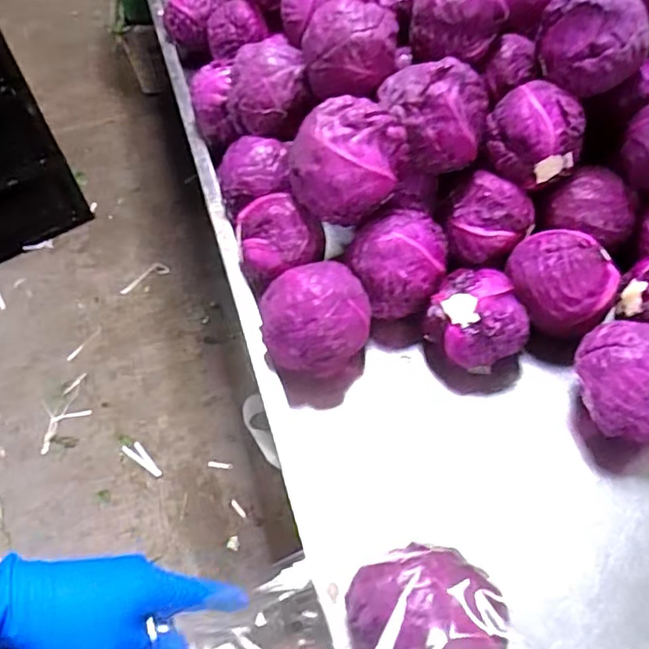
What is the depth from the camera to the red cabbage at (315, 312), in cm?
61.2
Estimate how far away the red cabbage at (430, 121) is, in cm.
63.4
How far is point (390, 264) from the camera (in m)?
0.603
